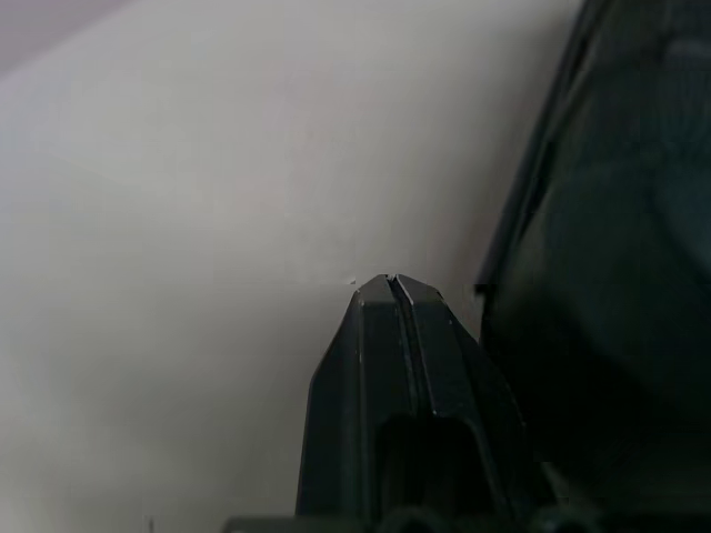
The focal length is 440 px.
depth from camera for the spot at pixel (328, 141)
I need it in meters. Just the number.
0.144
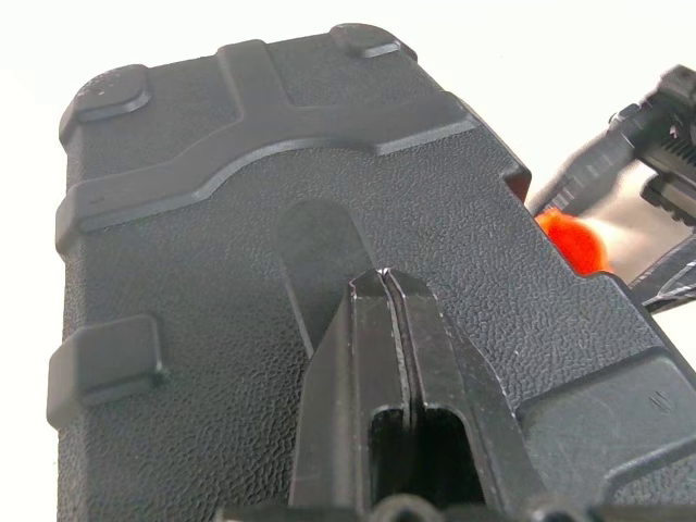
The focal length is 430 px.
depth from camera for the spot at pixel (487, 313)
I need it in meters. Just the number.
0.100
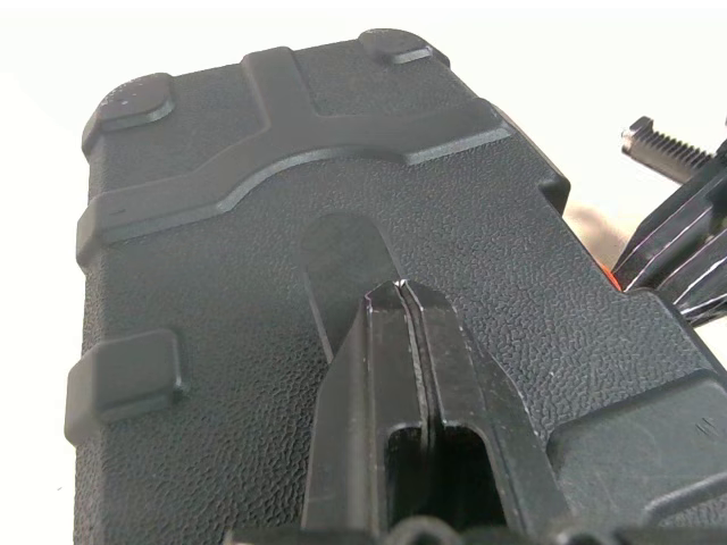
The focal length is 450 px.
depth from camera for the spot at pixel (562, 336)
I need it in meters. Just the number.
0.097
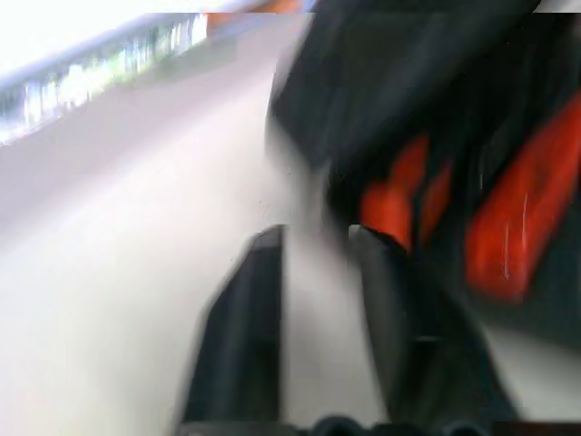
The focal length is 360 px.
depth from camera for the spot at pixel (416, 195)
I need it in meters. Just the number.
0.136
